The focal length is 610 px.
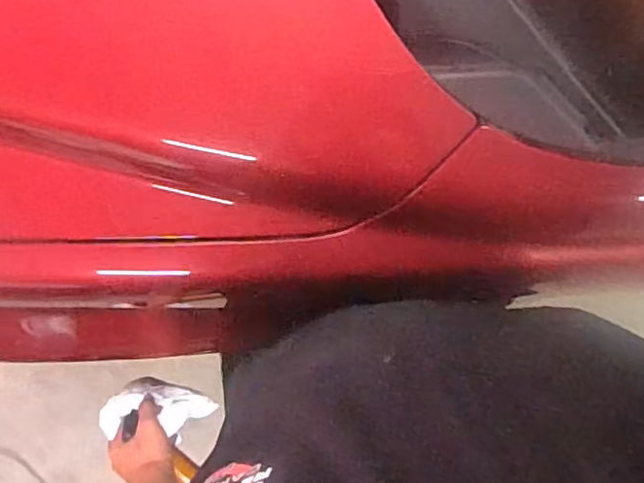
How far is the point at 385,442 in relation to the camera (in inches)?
11.48

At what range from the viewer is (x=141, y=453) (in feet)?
2.276

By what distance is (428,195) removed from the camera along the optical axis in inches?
19.81

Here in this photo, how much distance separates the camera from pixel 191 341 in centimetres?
75.5

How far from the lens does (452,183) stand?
1.627 ft

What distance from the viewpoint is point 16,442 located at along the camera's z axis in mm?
1371

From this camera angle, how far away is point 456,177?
1.615 feet

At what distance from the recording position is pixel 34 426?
1380 mm
